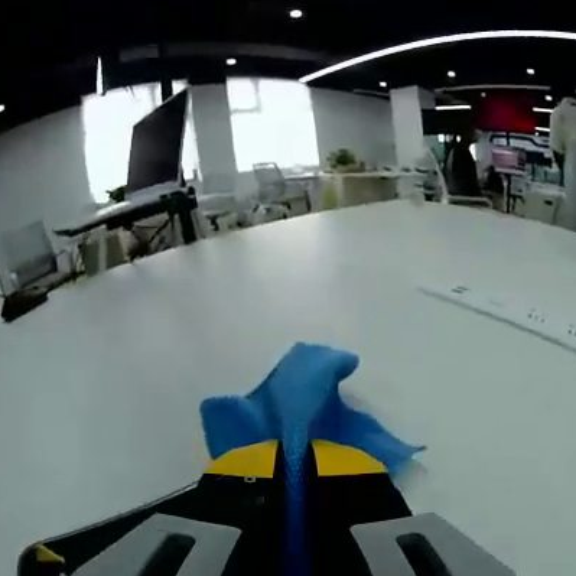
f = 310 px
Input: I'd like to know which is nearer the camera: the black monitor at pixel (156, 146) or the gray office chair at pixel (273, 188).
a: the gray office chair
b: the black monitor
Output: b
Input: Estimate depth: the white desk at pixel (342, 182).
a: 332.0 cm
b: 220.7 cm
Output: a
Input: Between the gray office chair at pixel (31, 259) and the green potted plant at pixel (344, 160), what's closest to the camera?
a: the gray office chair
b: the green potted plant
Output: a
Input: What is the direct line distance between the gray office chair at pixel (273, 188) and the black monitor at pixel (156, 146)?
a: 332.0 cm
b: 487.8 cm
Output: a
